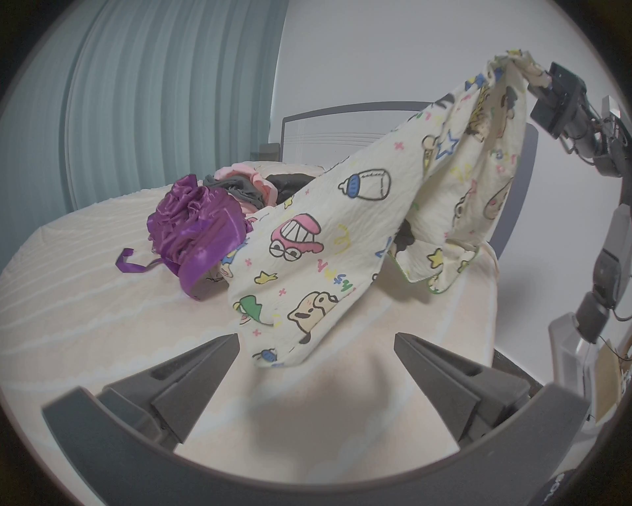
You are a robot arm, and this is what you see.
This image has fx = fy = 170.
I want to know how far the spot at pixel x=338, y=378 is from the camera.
12.8 cm
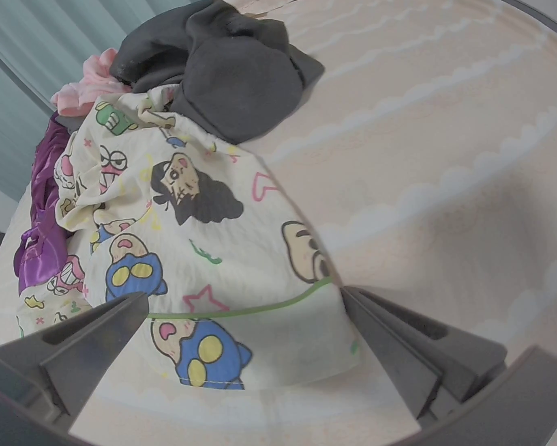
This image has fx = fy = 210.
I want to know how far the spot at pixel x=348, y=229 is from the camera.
11.4 cm
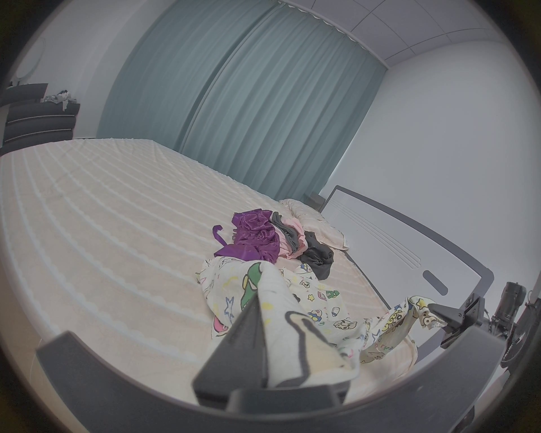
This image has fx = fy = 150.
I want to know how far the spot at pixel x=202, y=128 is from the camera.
135.9 cm
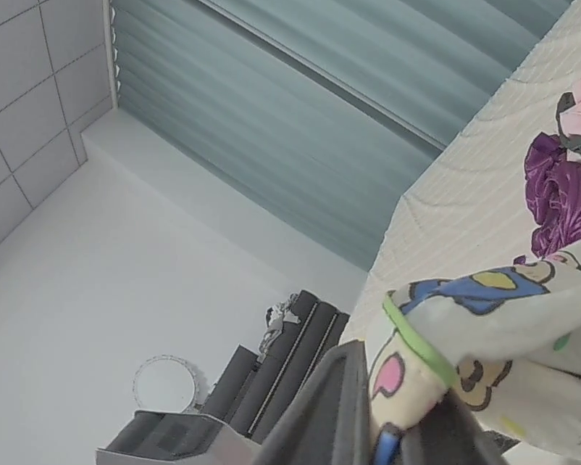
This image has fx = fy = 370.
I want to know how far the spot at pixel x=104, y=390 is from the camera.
286.6 cm
